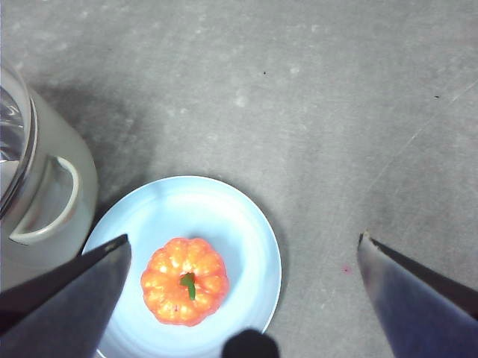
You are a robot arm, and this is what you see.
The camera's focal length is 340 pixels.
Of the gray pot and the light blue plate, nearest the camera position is the gray pot.
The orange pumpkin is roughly 75 mm across.
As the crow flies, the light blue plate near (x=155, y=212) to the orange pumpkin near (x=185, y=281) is 108 mm.
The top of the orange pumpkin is 61 mm above the table.
